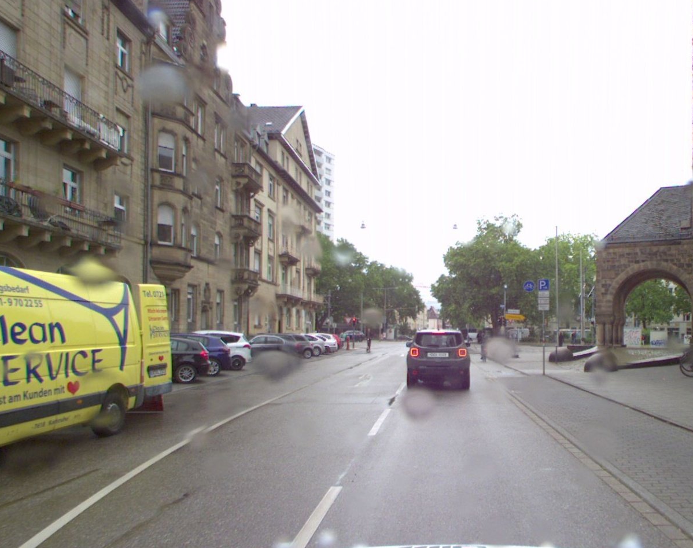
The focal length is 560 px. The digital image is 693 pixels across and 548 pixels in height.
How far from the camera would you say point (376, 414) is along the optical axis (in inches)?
415

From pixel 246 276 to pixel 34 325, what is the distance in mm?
32447

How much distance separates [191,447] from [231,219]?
3349cm

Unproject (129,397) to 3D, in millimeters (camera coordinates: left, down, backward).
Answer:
(3515, 2075, -9812)

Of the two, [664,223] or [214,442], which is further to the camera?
[664,223]

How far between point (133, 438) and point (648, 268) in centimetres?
3050

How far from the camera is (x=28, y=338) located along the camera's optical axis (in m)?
7.63

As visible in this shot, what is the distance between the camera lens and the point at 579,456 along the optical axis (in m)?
6.35

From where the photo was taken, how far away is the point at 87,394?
28.4 feet

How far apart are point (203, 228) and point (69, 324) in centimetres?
2789

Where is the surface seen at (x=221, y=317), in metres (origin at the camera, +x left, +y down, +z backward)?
(7.91, 3.00, -38.57)

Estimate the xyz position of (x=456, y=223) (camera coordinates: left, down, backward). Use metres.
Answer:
(-7.99, -3.49, -39.59)

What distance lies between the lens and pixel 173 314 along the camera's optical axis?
3221cm

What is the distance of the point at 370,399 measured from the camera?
1277cm

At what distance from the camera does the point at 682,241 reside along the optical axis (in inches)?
1175

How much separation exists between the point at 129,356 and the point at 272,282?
39424 millimetres

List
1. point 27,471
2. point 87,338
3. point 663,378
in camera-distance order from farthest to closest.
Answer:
point 663,378
point 87,338
point 27,471

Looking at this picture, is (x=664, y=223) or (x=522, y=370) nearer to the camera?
(x=522, y=370)

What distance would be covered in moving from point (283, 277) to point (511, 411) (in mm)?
44938

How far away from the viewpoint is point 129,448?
7.86 m

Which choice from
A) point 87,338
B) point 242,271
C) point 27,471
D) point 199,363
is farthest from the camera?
point 242,271

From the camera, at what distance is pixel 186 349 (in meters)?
18.0

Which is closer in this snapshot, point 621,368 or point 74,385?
point 74,385
